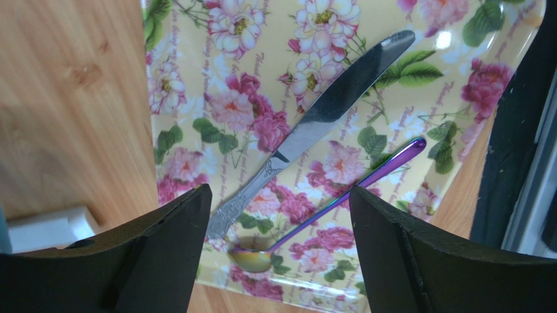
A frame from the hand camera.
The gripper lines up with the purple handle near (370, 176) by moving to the right.
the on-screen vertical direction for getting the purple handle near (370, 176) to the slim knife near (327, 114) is up
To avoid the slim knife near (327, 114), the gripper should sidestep left.
